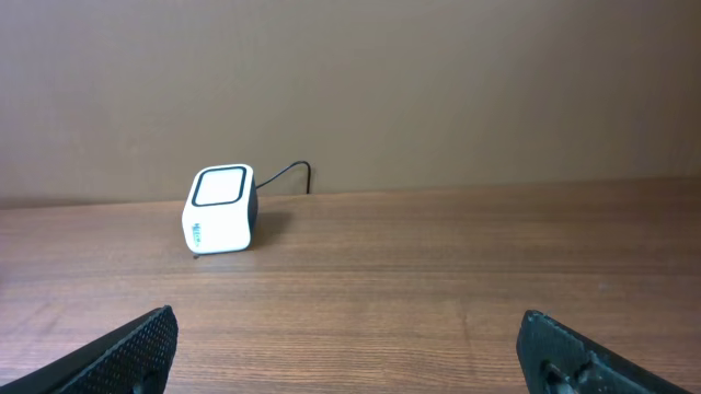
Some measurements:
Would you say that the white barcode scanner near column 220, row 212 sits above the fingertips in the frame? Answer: Yes.
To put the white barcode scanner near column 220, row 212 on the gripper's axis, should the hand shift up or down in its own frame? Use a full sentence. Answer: To aim directly at the white barcode scanner near column 220, row 212, the end effector must shift, in its own frame, down.
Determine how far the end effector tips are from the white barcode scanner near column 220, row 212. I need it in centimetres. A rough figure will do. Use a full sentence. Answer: The Euclidean distance from the gripper fingertips to the white barcode scanner near column 220, row 212 is 41 cm.
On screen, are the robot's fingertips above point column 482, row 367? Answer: Yes.
